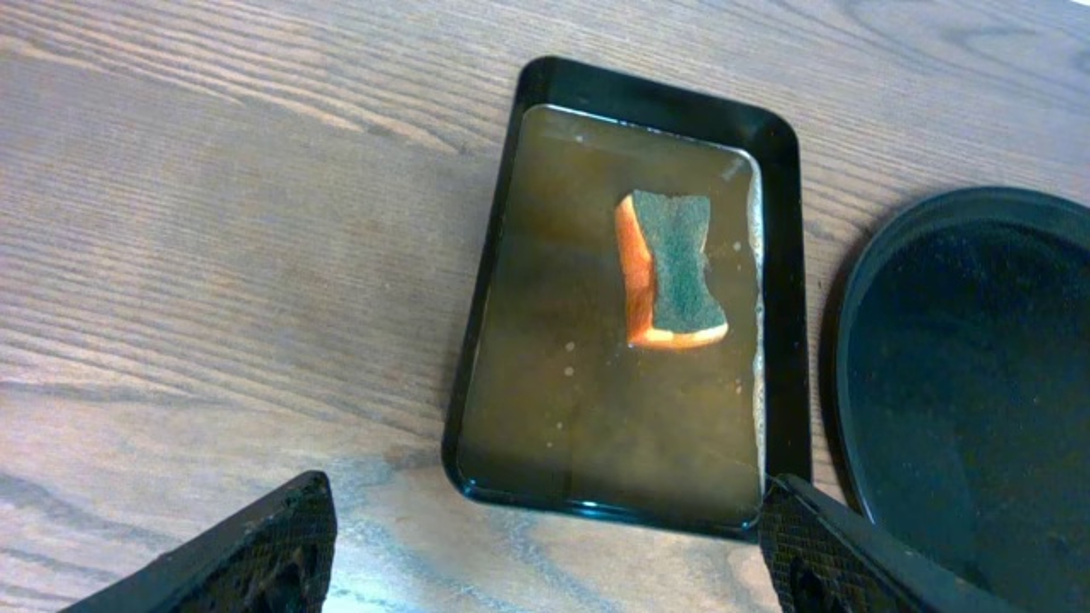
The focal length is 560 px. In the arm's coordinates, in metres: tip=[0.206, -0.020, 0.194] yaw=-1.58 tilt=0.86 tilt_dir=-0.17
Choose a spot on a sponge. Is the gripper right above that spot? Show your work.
Sponge: at (675, 314)
Where the gripper would land: (471, 520)
Gap right in the image ~ 0.103 m
Gap up in the image ~ 0.108 m
Image right, in the arm's axes = (cos(yaw), sin(yaw)) = (cos(-1.58), sin(-1.58)) = (-0.009, -1.000)
Image up, in the arm's axes = (-sin(yaw), cos(yaw)) = (1.000, -0.009)
Move = gap right * image right + gap up * image up = 0.103 * (-0.009, -1.000) + 0.108 * (1.000, -0.009) = (0.107, -0.104) m
Target = tip + move = (0.206, -0.020) + (0.107, -0.104) = (0.313, -0.124) m
Length of the move = sqrt(0.107**2 + (-0.104)**2) = 0.149 m
Lined up (within 0.02 m)? 0.149 >= 0.02, so no
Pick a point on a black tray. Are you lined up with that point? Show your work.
Black tray: at (566, 84)
Where the gripper would land: (471, 520)
Gap right in the image ~ 0.042 m
Gap up in the image ~ 0.264 m
Image right, in the arm's axes = (cos(yaw), sin(yaw)) = (cos(-1.58), sin(-1.58)) = (-0.009, -1.000)
Image up, in the arm's axes = (-sin(yaw), cos(yaw)) = (1.000, -0.009)
Move = gap right * image right + gap up * image up = 0.042 * (-0.009, -1.000) + 0.264 * (1.000, -0.009) = (0.264, -0.044) m
Target = tip + move = (0.206, -0.020) + (0.264, -0.044) = (0.470, -0.064) m
Length of the move = sqrt(0.264**2 + (-0.044)**2) = 0.268 m
Lined up (within 0.02 m)? 0.268 >= 0.02, so no
